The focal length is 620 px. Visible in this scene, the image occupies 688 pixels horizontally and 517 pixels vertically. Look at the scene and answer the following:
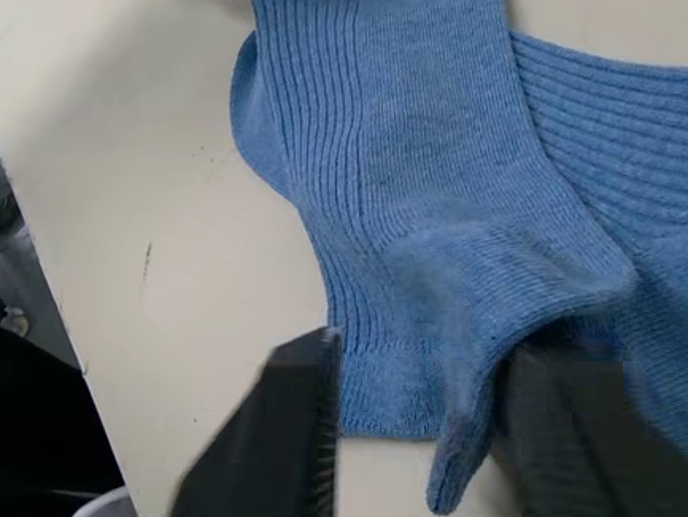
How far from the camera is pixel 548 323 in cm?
9.3

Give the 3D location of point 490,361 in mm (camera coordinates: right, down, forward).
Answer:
(21, 15, 86)

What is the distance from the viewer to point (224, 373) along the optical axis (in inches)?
7.43

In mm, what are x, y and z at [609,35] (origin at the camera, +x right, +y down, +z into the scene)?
(70, -59, 162)

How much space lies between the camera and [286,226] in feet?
0.658

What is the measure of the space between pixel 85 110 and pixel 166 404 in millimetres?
204

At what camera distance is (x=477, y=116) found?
16.4 cm

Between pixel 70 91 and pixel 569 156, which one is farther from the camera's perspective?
pixel 70 91

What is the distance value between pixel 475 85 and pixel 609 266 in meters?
0.072

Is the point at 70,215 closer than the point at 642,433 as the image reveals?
No

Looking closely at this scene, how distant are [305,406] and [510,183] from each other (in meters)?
0.095

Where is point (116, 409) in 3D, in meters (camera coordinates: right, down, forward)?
(-0.077, 0.052, 0.212)

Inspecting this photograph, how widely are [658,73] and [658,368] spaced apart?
69 millimetres

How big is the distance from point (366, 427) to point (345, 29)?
131 mm

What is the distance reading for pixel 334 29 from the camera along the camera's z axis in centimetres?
20.8

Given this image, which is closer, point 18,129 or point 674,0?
point 674,0

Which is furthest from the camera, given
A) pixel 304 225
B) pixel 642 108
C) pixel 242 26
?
pixel 242 26

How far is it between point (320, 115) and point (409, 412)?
0.098m

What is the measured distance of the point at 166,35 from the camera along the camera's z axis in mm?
320

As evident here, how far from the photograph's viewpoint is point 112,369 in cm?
22.4

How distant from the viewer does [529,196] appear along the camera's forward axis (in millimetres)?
143

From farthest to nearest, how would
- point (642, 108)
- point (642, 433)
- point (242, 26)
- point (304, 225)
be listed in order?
point (242, 26) → point (304, 225) → point (642, 108) → point (642, 433)

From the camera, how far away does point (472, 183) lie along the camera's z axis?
0.154m
